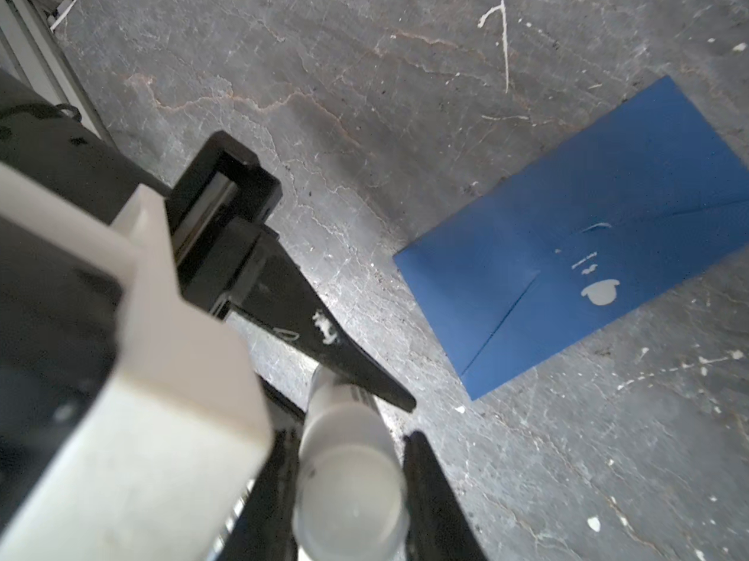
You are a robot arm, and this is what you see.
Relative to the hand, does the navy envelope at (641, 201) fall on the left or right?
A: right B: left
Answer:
A
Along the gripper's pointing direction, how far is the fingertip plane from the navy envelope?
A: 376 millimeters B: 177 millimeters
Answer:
B
